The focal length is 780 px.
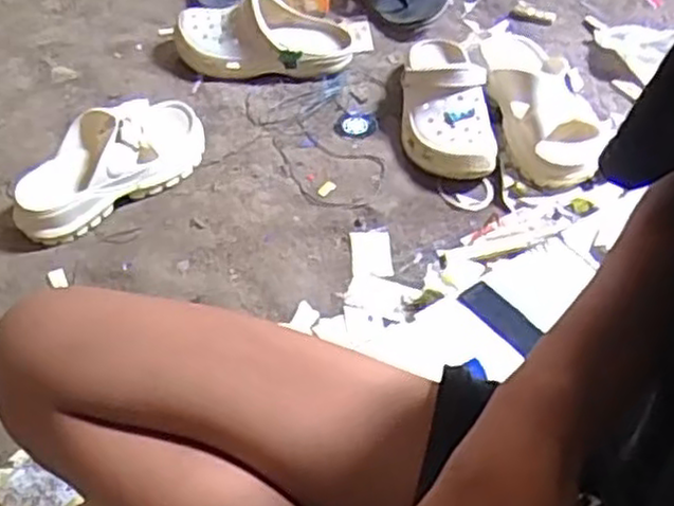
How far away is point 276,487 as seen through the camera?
486mm

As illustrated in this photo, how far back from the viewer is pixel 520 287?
75.9 centimetres

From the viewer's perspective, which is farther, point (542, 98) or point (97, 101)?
point (97, 101)

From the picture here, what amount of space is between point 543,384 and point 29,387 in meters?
0.35

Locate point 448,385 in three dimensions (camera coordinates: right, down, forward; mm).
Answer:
(73, 87, 519)

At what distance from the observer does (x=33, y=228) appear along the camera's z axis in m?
0.83

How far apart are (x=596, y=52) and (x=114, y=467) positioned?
866 millimetres

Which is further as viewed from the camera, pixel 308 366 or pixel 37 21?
pixel 37 21

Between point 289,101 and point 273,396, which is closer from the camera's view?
point 273,396

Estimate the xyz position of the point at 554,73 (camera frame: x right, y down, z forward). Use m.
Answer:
(0.255, -0.210, 0.923)

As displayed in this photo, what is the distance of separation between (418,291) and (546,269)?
5.51 inches

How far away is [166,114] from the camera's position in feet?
3.03

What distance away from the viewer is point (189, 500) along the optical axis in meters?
0.48

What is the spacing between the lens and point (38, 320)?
0.52 meters

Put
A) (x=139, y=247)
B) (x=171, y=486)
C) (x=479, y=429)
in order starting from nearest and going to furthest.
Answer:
(x=479, y=429), (x=171, y=486), (x=139, y=247)

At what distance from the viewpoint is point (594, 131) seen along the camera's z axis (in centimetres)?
93.2

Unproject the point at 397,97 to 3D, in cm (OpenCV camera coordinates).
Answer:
(8.0, -20.7, 103.8)

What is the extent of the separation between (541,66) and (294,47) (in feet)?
1.02

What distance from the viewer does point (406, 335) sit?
2.259 ft

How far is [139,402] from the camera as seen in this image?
500 mm

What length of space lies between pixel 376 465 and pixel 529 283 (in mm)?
336

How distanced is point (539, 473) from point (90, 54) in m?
0.96

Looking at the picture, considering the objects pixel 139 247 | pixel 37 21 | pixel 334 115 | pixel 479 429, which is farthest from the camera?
pixel 37 21
